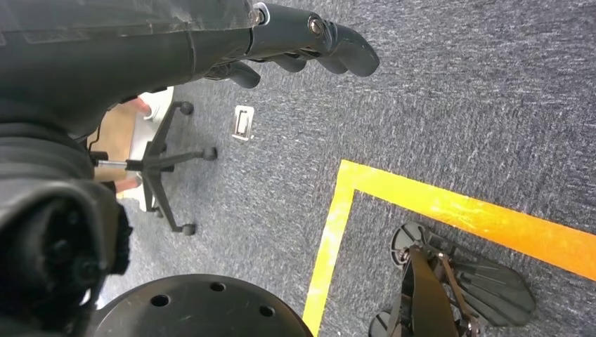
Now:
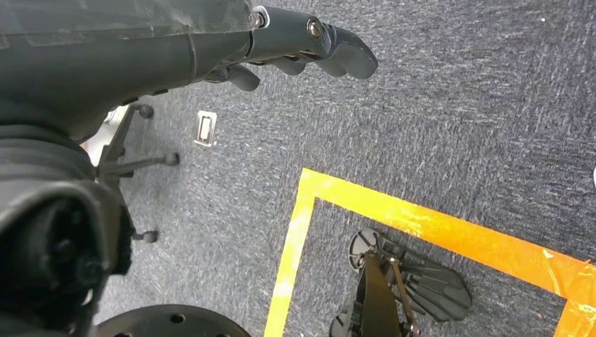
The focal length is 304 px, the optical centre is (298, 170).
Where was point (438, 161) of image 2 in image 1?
[494, 148]
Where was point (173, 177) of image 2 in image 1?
[211, 171]
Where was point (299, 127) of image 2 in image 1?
[338, 117]
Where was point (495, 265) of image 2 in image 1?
[565, 265]
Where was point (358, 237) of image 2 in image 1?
[401, 231]
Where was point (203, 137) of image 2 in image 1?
[240, 131]
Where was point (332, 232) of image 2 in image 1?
[372, 226]
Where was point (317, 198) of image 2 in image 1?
[356, 190]
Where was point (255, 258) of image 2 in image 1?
[291, 252]
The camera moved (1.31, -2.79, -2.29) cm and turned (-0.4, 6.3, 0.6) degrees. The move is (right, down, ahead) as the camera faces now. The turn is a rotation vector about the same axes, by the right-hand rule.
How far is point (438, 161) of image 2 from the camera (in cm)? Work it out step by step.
In image 1: (494, 148)
Lens distortion: small
Corrected for the turn = (494, 148) rotated by (0.4, -6.3, -0.6) degrees = (450, 146)
Shift in y = 146 - 161 = -15 px
Pixels from centre = 146 - 170 = -24 px
Depth = (focal length × move down - pixels from centre × move ahead) / shift = (304 × (-2.79) - (-24) × (-2.29)) / (-15) = (-848.16 - 54.96) / (-15) = -903.12 / (-15) = 60.2 cm
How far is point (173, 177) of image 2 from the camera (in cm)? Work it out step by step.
In image 1: (211, 171)
Lens distortion: small
Corrected for the turn = (211, 171) rotated by (0.4, -6.3, -0.6) degrees = (174, 170)
Shift in y = 170 - 177 = -7 px, too small to triangulate
Depth by eye ≈ 128.2 cm
